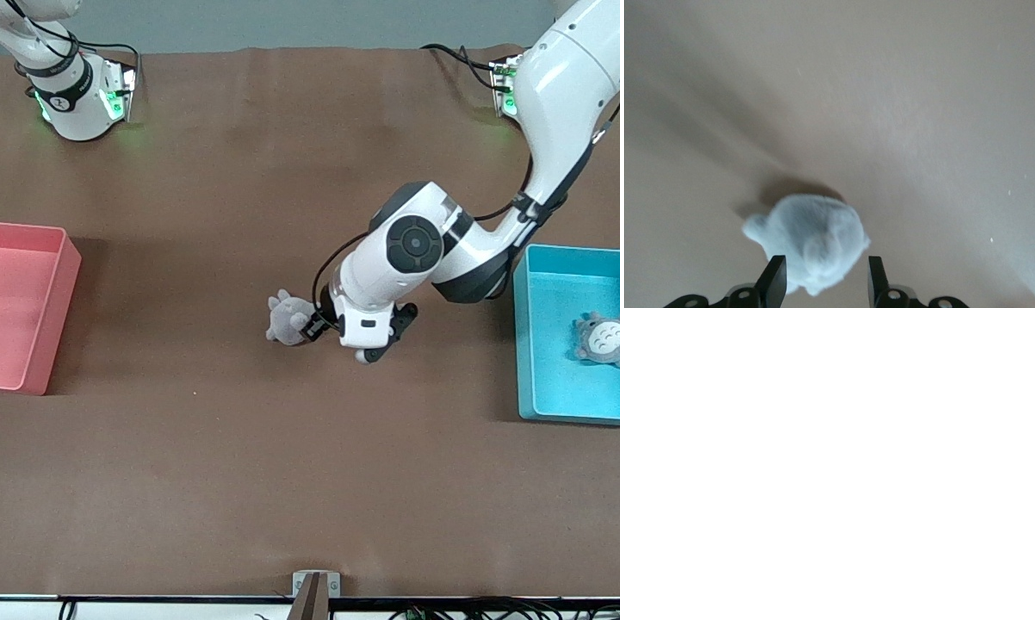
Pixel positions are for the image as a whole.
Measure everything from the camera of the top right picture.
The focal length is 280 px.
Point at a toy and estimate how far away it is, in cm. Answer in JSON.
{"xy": [813, 241], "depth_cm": 21.2}
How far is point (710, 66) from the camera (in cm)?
20.9
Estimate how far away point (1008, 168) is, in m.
0.296
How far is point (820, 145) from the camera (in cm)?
24.9
